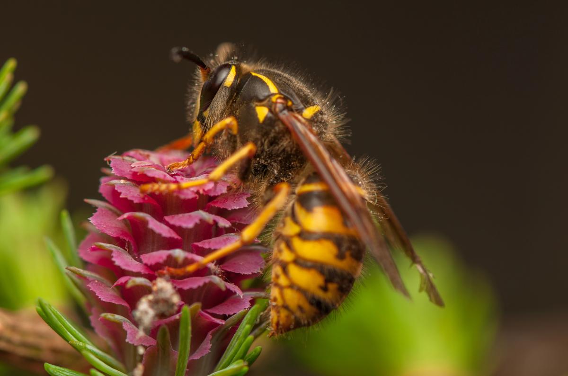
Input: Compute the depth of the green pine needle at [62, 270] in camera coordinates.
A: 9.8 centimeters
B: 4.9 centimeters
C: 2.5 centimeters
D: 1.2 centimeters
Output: B
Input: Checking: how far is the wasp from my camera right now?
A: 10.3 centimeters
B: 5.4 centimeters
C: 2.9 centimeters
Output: B
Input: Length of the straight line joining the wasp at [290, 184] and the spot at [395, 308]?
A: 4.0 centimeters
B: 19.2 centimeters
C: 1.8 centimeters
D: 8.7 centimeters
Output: C
